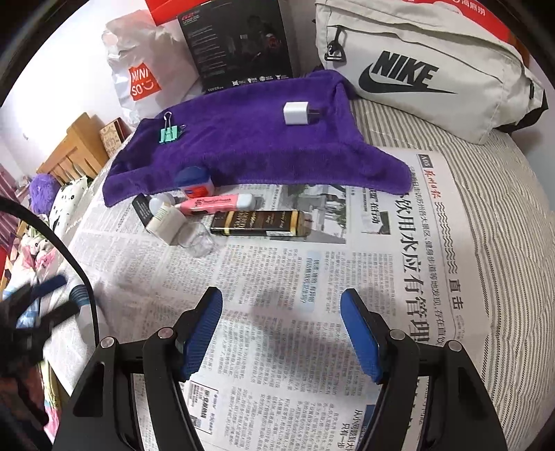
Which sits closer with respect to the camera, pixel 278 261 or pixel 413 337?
pixel 413 337

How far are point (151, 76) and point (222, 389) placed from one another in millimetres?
511

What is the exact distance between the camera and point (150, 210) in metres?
0.206

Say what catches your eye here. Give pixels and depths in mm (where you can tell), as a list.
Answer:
- clear cup (198, 238)
- white charger cube (297, 113): 230 mm
- black product box (239, 45)
- green binder clip (169, 134): 294 mm
- dark gold-banded box (260, 222): 170 mm
- pink tube (219, 204): 188 mm

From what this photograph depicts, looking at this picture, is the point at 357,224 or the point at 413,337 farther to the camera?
the point at 357,224

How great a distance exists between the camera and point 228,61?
32.6cm

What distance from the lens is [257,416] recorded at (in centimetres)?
10.1

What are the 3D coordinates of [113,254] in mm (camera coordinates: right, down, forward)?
(-201, 22, 197)

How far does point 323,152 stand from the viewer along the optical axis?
16.5 cm

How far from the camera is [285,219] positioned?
0.167 metres

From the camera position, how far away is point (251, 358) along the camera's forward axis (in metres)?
0.122

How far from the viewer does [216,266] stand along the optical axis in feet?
0.542

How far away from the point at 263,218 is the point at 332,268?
0.067m

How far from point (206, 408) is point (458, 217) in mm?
252

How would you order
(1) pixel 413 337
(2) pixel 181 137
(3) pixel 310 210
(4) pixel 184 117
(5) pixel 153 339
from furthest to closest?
1. (4) pixel 184 117
2. (2) pixel 181 137
3. (3) pixel 310 210
4. (1) pixel 413 337
5. (5) pixel 153 339

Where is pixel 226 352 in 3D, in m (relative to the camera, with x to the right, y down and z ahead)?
(-0.037, 0.079, 0.126)

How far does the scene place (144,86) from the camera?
0.299 metres

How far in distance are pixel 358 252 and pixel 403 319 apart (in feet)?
0.195
